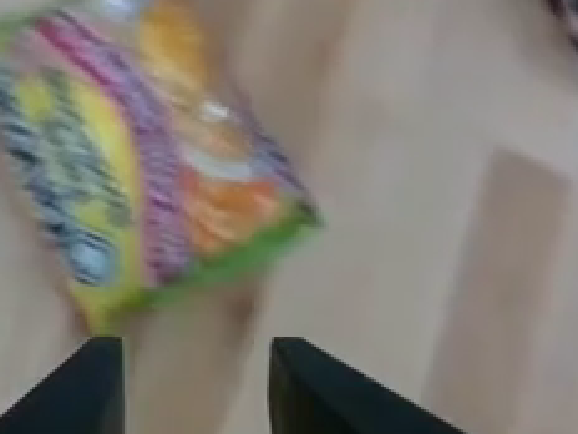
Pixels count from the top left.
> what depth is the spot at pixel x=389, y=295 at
Approximately 15.3 inches.
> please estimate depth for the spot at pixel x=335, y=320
It's about 14.8 inches away.
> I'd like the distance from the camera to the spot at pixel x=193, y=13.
Somewhere near 13.1 inches.
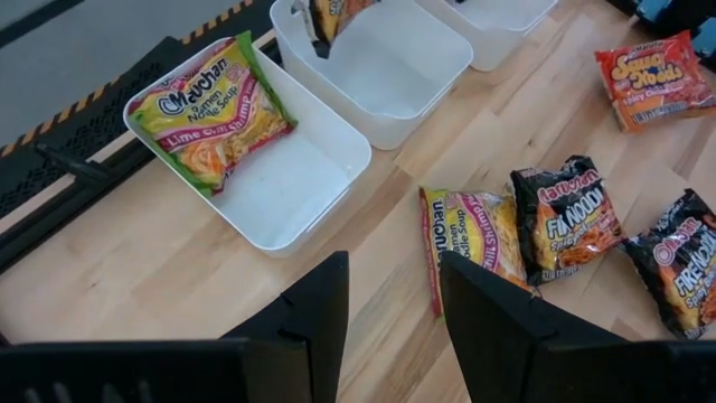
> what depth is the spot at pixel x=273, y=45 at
Approximately 17.0 inches.
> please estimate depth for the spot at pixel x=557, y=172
It's about 15.6 inches away.
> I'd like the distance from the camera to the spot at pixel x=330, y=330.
Somewhere near 3.0 inches.
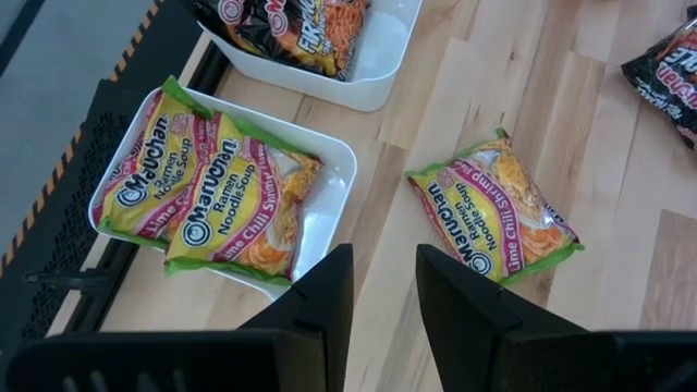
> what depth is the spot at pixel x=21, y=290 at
Approximately 30.0 inches.
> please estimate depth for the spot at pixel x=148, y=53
It's about 51.3 inches away.
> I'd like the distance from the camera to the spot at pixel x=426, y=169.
Somewhere near 14.3 inches.
